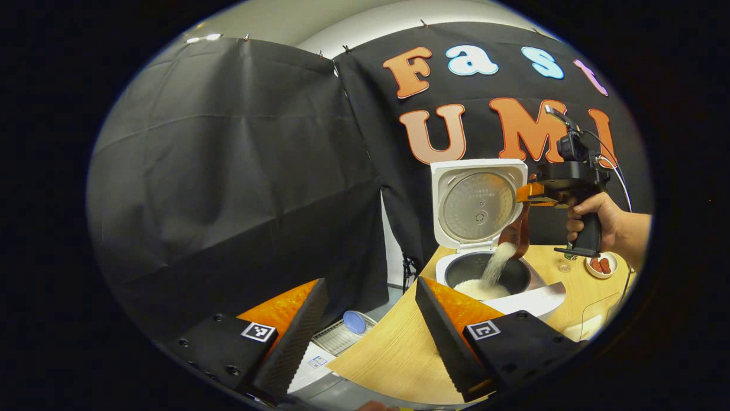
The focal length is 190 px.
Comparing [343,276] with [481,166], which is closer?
[481,166]

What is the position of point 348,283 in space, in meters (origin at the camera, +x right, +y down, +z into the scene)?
(-0.091, 0.478, 0.934)

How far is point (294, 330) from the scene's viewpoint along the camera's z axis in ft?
0.237

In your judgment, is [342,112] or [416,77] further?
[342,112]

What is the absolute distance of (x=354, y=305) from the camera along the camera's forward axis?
43.02 inches

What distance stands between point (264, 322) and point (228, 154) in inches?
22.42

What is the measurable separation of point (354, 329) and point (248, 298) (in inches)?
31.49

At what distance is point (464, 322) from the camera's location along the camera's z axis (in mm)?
72

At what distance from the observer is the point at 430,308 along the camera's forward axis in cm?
10.1

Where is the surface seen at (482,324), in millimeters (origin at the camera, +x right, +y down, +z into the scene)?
(57, 66, 61)

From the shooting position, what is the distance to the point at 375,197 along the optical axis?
3.332 feet

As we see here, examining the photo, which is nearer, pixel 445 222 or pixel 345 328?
pixel 445 222

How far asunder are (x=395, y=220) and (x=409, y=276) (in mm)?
509

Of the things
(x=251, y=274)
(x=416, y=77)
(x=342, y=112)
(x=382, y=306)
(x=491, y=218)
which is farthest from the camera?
(x=382, y=306)

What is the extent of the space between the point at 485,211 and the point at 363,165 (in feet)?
2.271

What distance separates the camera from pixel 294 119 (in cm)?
65.5

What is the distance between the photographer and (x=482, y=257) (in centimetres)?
40.9

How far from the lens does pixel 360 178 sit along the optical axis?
91.8cm

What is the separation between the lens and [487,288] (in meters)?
0.386

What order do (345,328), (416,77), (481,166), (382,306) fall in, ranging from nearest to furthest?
1. (481,166)
2. (416,77)
3. (345,328)
4. (382,306)

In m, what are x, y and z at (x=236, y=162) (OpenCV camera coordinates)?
(-0.391, -0.147, 0.464)

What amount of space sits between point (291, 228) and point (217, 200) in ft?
0.906

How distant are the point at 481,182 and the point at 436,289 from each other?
33.3cm
